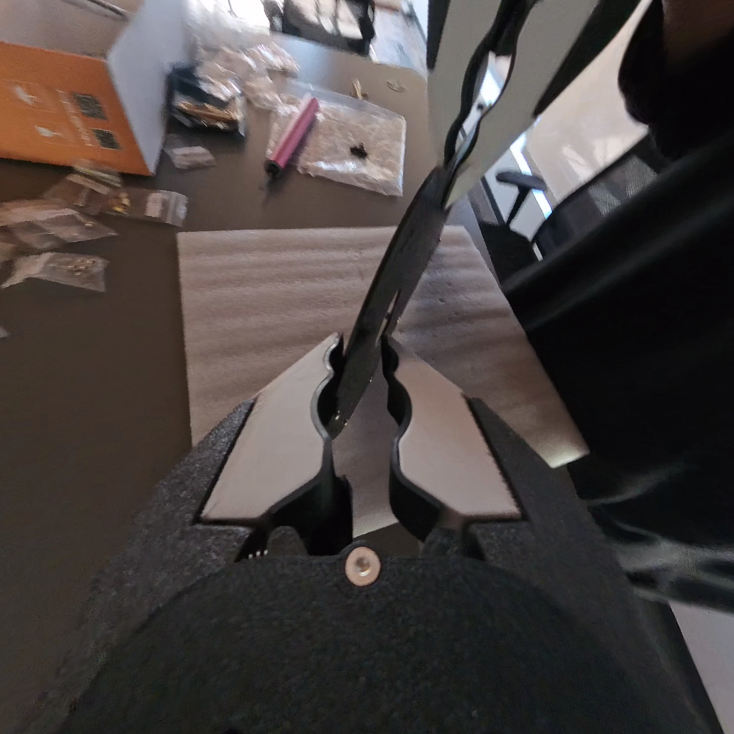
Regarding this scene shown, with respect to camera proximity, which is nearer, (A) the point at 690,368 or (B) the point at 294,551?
(B) the point at 294,551

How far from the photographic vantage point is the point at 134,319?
0.238m

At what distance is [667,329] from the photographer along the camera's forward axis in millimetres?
228

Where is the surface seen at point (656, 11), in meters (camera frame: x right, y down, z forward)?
(0.208, -0.255, 0.221)

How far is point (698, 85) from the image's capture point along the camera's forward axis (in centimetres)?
22.0

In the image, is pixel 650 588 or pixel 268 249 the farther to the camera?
pixel 650 588

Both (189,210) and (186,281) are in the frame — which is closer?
(186,281)

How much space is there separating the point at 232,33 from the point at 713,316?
0.637 m

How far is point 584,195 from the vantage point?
1.311 m

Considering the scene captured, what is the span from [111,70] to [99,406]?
254 millimetres

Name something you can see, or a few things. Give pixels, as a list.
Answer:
- thin black plate [401,274]

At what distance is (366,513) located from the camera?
0.690 ft

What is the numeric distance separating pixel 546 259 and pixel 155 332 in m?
0.381

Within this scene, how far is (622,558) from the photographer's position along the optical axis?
0.294m

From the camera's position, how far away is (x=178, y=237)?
0.912 ft

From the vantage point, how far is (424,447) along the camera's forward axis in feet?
0.257

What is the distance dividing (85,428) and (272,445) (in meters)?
0.198

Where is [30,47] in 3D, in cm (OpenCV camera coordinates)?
(-23.6, -22.4, 21.6)
